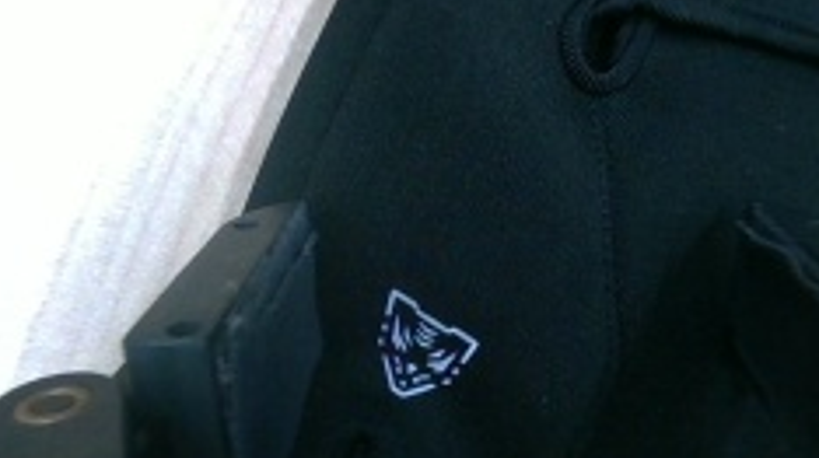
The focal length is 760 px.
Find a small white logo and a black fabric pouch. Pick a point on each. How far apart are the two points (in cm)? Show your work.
Small white logo: pixel (428, 351), depth ≈ 9.7 cm
Black fabric pouch: pixel (652, 40), depth ≈ 10.0 cm
Offset across the image ≈ 5.0 cm
Depth offset = 10.0 − 9.7 = 0.3 cm
Total distance = √(offset across the image² + depth offset²) = √(5.0² + 0.3²) = 5.0 cm
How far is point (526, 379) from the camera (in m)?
0.10
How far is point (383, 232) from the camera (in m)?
0.10
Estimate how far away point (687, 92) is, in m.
0.10
